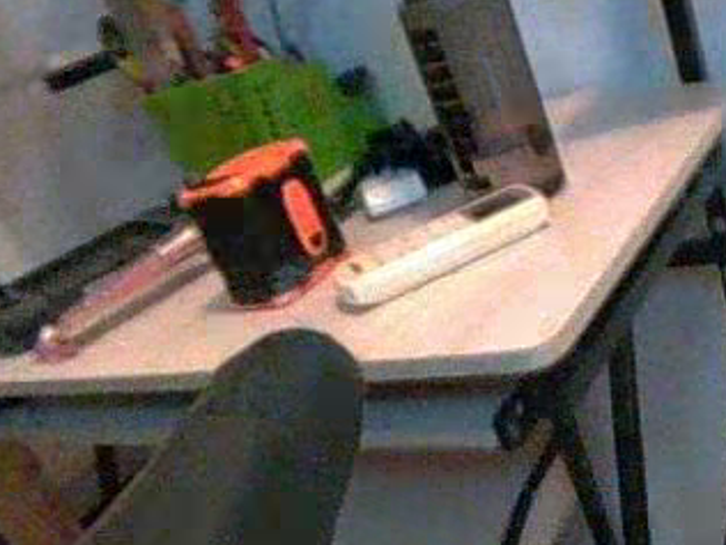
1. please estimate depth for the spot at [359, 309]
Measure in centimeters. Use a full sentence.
The spot at [359, 309] has a depth from the camera of 57.2 centimeters.
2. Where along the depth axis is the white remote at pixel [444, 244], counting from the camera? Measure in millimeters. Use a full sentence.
The range from the camera to the white remote at pixel [444, 244] is 570 millimeters.
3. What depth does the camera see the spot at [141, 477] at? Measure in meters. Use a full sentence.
Measured from the camera, the spot at [141, 477] is 0.075 meters away.
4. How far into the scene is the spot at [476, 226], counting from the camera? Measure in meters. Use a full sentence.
The estimated depth of the spot at [476, 226] from the camera is 0.572 meters.
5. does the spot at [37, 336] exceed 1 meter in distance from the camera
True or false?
false
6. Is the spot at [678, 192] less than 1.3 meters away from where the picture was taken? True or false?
true
